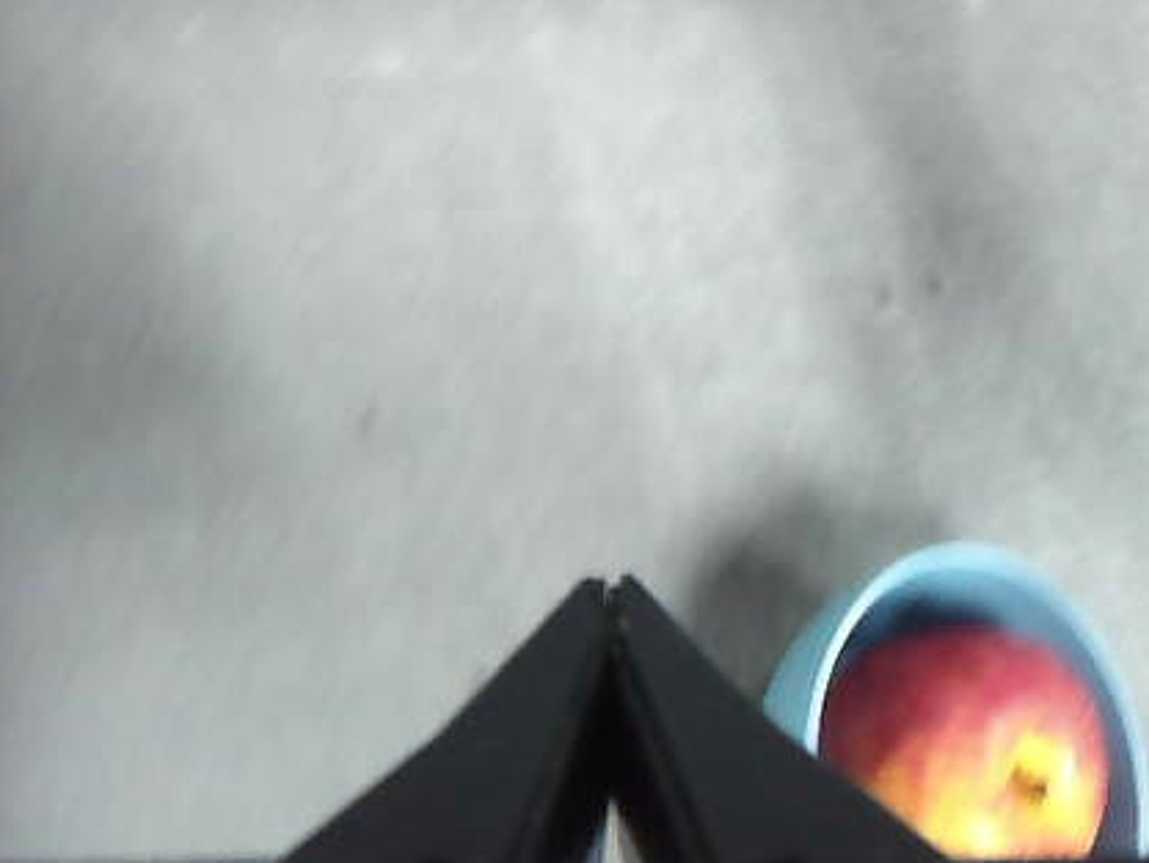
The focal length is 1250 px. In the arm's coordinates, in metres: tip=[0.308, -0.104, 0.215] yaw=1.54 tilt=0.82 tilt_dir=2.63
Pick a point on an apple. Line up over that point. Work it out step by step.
Apple: pixel (968, 729)
Where the gripper would land: (225, 762)
Offset right in the picture: about 0.174 m
Offset up in the picture: about 0.008 m
Picture right, in the arm's axes = (cos(yaw), sin(yaw)) = (cos(1.54), sin(1.54)) = (0.031, 1.000)
Picture up, in the arm's axes = (-sin(yaw), cos(yaw)) = (-1.000, 0.031)
Move = offset right * picture right + offset up * picture up = 0.174 * (0.031, 1.000) + 0.008 * (-1.000, 0.031) = (-0.003, 0.174) m
Target = tip + move = (0.308, -0.104) + (-0.003, 0.174) = (0.305, 0.070) m
Length of the move = sqrt((-0.003)^2 + 0.174^2) = 0.174 m
Lined up already (within 0.02 m)? 0.174 >= 0.02, so no
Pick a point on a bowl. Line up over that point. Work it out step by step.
Bowl: pixel (951, 583)
Where the gripper would land: (225, 762)
Offset right in the picture: about 0.190 m
Offset up in the picture: about 0.050 m
Picture right, in the arm's axes = (cos(yaw), sin(yaw)) = (cos(1.54), sin(1.54)) = (0.031, 1.000)
Picture up, in the arm's axes = (-sin(yaw), cos(yaw)) = (-1.000, 0.031)
Move = offset right * picture right + offset up * picture up = 0.190 * (0.031, 1.000) + 0.050 * (-1.000, 0.031) = (-0.044, 0.192) m
Target = tip + move = (0.308, -0.104) + (-0.044, 0.192) = (0.264, 0.088) m
Length of the move = sqrt((-0.044)^2 + 0.192^2) = 0.197 m
Lined up already (within 0.02 m)? 0.197 >= 0.02, so no
